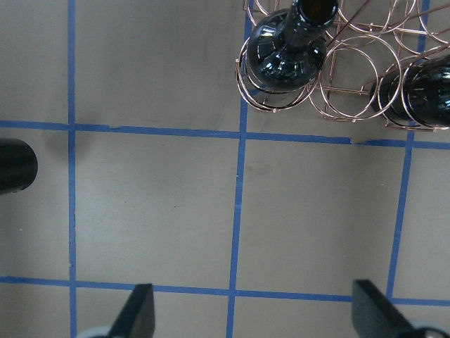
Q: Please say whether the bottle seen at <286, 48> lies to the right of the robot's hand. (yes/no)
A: yes
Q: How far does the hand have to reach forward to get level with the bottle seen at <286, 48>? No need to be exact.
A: 12 cm
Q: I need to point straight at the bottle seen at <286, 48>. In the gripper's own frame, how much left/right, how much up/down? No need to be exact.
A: right: 4 cm, up: 14 cm
